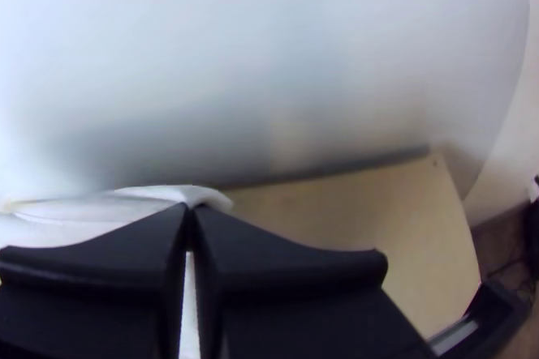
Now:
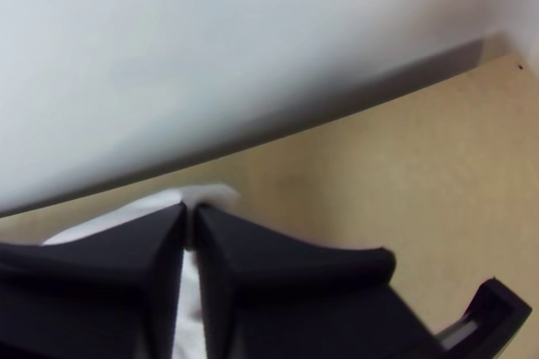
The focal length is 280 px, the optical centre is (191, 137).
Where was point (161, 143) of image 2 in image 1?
[230, 174]
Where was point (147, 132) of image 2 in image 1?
[226, 168]
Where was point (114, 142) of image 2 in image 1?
[209, 169]
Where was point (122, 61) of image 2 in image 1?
[228, 138]
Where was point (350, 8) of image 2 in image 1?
[323, 131]
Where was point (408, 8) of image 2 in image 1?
[356, 131]
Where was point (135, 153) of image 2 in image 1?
[216, 177]
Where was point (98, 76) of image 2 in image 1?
[216, 141]
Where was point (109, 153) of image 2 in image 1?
[203, 174]
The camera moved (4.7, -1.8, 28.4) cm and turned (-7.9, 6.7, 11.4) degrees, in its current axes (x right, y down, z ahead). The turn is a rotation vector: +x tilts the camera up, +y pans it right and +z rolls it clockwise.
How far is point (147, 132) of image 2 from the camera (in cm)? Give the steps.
In image 1: (226, 168)
Lens distortion: small
Corrected for the turn = (226, 168) rotated by (7.9, -6.7, -11.4) degrees = (195, 125)
Disparity in x = 195 − 147 = 48 px
Pixels from centre = 195 − 191 = 4 px
Depth = (focal length × move right − pixels from centre × move ahead) / disparity = (280 × 4.7 − 4 × 28.4) / 48 = (1316 − 113.6) / 48 = 1202.4 / 48 = 25.1 cm
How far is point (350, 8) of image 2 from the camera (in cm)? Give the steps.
In image 1: (323, 131)
Lens distortion: too large to triangulate
Estimated depth ≈ 15.5 cm
